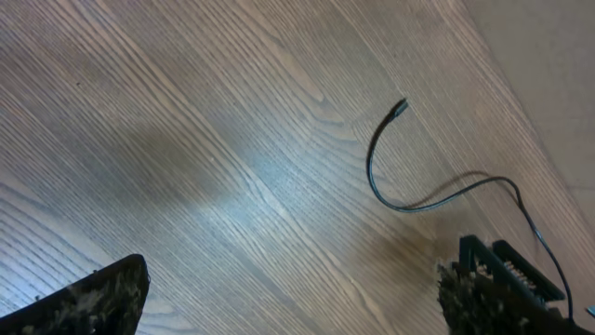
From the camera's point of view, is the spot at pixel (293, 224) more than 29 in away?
no
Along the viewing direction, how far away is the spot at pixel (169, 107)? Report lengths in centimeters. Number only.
30.9
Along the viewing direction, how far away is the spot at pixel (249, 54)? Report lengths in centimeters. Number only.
33.2
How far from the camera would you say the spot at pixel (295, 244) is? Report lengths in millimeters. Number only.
360
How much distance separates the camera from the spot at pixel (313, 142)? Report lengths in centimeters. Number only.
36.1
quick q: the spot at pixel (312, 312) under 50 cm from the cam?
yes
